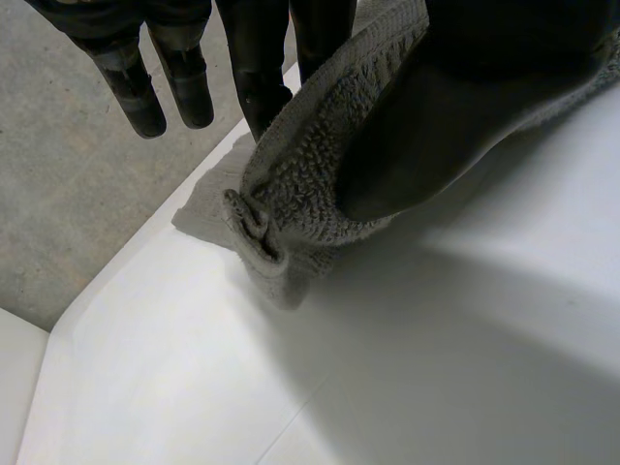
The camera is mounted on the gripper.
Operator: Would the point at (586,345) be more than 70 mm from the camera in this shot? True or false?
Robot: True
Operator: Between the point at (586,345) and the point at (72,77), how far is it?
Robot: 649 mm
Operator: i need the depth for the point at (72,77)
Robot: 533 mm
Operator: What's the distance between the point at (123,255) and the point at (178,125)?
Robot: 223 mm
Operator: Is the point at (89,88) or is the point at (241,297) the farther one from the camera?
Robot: The point at (89,88)
